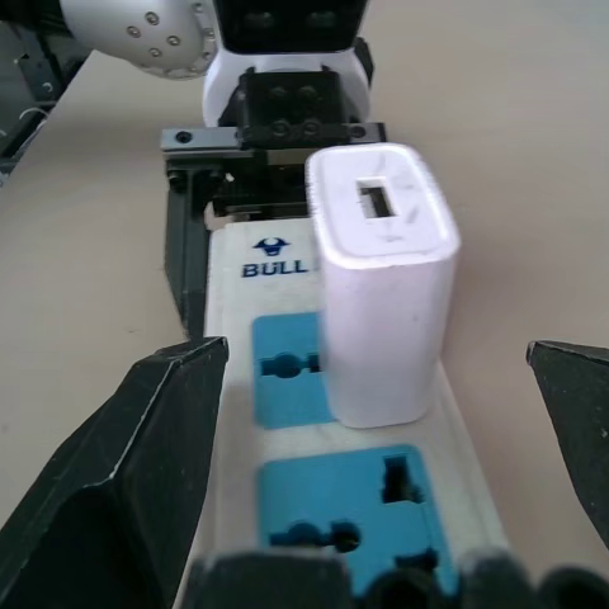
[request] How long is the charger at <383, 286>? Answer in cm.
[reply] 6.5 cm
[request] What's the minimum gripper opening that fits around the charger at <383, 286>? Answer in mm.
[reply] 25 mm
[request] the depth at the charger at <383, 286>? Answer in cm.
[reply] 9.3 cm
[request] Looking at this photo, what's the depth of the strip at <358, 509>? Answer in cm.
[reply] 10.0 cm
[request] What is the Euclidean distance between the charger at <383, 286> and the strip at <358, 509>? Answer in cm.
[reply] 4.5 cm
